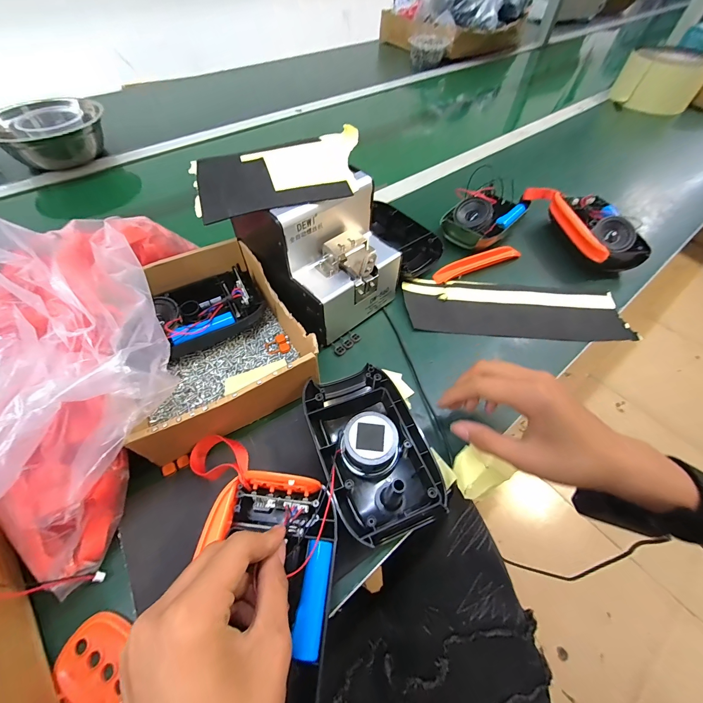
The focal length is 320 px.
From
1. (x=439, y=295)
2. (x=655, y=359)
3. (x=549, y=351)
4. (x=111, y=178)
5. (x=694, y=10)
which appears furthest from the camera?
(x=655, y=359)

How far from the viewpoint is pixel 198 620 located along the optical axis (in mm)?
149

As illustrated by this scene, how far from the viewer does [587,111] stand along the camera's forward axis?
0.93m

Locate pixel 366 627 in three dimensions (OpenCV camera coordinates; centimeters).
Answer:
(1.7, 32.0, 37.0)

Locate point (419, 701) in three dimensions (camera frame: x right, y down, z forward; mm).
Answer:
(71, 361, 329)

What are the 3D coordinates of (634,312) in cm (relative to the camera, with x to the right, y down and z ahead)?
(130.2, -18.1, 146.5)

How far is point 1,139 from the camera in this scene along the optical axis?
0.59 metres

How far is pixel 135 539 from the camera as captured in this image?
265mm

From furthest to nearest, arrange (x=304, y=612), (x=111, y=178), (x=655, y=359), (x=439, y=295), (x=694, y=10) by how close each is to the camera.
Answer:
(x=655, y=359)
(x=694, y=10)
(x=111, y=178)
(x=439, y=295)
(x=304, y=612)

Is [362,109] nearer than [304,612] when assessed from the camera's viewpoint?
No

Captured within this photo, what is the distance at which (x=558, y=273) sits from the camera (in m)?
0.50

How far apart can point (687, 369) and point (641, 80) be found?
3.693 ft

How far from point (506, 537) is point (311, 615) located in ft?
3.06

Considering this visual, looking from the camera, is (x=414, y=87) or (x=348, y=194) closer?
(x=348, y=194)

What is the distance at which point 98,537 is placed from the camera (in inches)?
10.19

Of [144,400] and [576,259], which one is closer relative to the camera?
[144,400]

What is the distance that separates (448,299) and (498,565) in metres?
0.33

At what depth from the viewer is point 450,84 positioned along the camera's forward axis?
1231 millimetres

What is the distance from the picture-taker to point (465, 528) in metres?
0.38

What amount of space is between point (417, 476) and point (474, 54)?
1.48 m

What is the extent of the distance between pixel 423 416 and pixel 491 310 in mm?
195

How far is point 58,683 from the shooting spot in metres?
0.22

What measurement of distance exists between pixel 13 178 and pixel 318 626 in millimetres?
962
